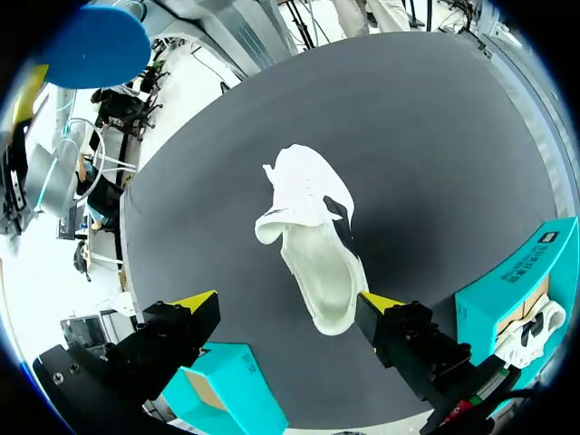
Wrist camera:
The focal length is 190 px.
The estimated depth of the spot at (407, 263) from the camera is 10.3 in.
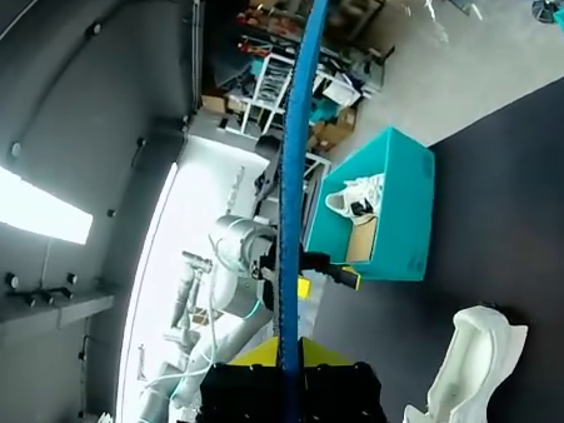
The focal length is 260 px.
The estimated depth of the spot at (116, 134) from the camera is 136.9 in.
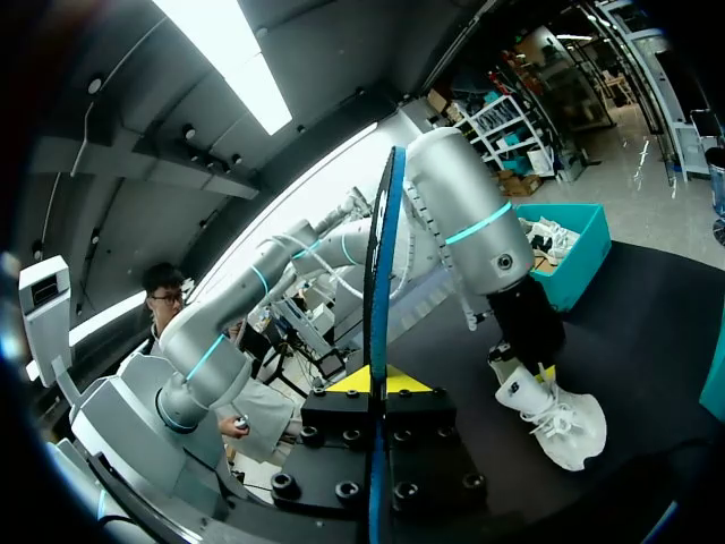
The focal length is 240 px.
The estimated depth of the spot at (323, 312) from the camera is 108.6 in.
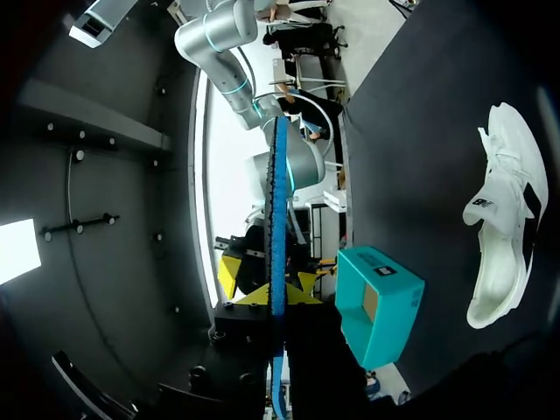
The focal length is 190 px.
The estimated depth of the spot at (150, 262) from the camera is 96.0 in.
